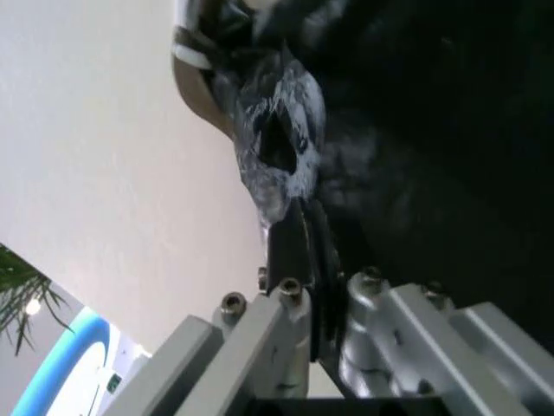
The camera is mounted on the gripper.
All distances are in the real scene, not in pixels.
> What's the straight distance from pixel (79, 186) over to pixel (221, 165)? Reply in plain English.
Looks like 242 mm.
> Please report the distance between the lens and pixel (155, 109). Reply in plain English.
About 255 mm.
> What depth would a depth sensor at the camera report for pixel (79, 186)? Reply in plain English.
Approximately 374 mm.
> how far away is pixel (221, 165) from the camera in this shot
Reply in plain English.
About 258 mm from the camera.
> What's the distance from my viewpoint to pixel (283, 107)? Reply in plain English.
Estimated at 148 mm.
